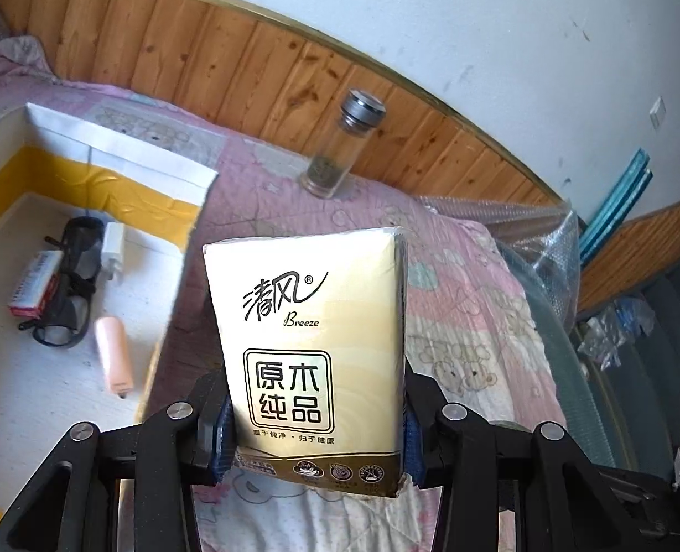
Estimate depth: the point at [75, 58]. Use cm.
Roughly 38.2 centimetres
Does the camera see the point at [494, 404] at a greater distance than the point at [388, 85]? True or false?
False
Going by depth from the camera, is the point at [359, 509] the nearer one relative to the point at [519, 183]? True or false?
True
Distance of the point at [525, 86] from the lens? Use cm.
Roughly 58.7 centimetres
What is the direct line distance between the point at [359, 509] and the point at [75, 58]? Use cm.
Roughly 79.4 centimetres
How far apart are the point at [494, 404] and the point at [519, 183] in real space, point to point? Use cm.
Roughly 59.7 centimetres
